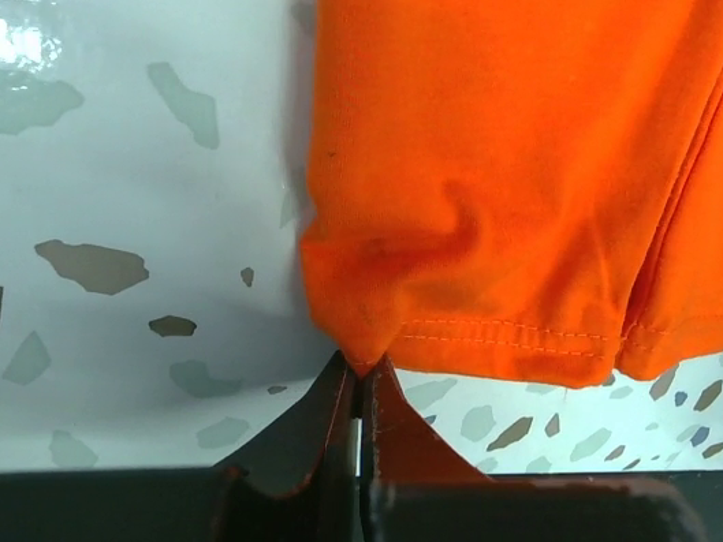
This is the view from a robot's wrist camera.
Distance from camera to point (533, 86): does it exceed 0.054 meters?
Yes
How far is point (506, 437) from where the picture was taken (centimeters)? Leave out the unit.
20
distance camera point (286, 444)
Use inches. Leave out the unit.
3
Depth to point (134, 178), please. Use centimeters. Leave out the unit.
11
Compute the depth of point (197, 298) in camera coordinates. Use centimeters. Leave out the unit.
12
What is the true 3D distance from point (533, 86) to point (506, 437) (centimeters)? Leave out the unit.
13
